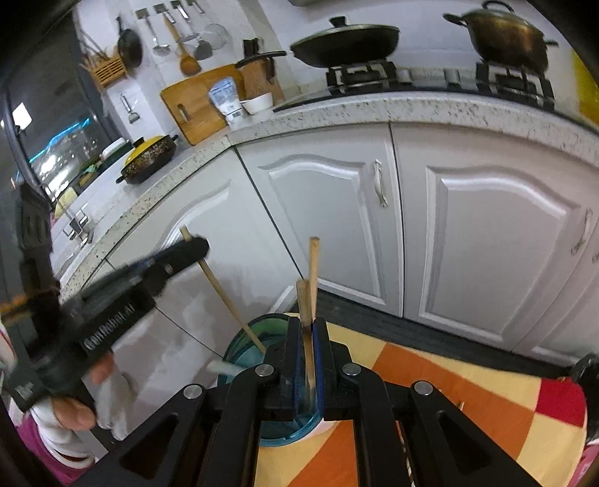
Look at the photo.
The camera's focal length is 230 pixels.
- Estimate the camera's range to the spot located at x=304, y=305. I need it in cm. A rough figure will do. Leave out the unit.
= 13
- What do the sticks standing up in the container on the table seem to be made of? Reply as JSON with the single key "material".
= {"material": "wood"}
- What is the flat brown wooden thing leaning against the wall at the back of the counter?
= It is a wooden cutting board.
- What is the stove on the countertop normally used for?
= Cooking or heating food
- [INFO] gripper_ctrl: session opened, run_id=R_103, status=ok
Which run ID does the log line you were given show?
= R_103
